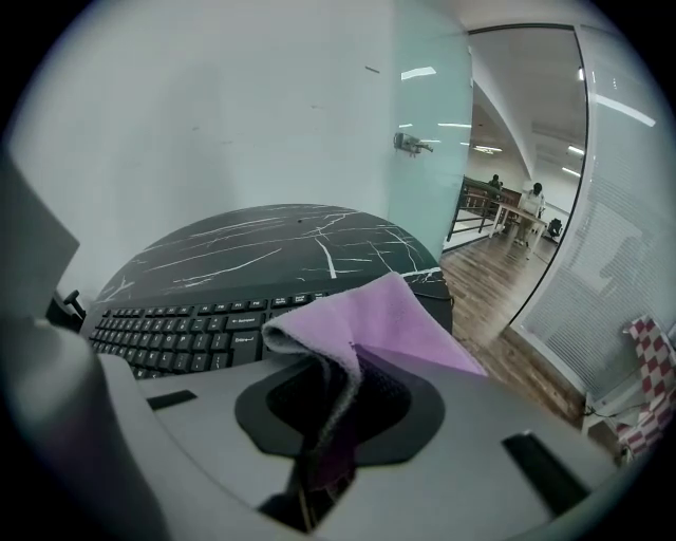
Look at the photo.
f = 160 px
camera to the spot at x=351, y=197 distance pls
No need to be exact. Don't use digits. eighty centimetres
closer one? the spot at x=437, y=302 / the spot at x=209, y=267 the spot at x=437, y=302
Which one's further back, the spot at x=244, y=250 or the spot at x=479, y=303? the spot at x=479, y=303
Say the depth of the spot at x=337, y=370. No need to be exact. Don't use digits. nine centimetres
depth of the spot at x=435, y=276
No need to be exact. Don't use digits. twenty-three centimetres
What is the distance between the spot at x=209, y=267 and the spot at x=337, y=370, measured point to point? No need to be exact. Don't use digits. twenty-eight centimetres
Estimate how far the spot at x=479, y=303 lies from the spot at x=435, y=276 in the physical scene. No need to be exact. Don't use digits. one hundred forty-five centimetres
